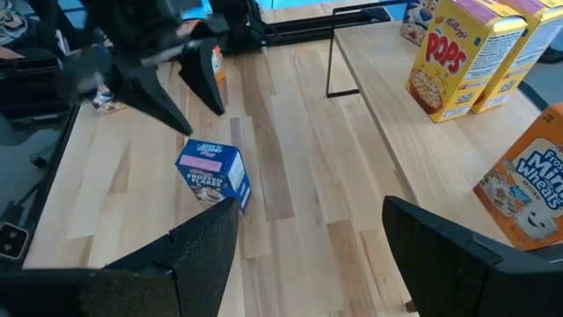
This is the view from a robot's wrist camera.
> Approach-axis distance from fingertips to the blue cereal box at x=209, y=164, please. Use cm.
23.2 centimetres from the fingertips.
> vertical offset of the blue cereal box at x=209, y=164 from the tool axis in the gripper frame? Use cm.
The TCP, moving up or down in the gripper's frame to center on the blue cereal box at x=209, y=164, needs to go 7.5 centimetres down.
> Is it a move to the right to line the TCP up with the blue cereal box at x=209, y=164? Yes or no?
no
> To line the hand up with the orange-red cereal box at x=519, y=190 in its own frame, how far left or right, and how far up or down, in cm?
It's 18.3 centimetres right and 5.2 centimetres down in the gripper's frame.
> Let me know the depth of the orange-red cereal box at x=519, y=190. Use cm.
Approximately 23.5 centimetres.
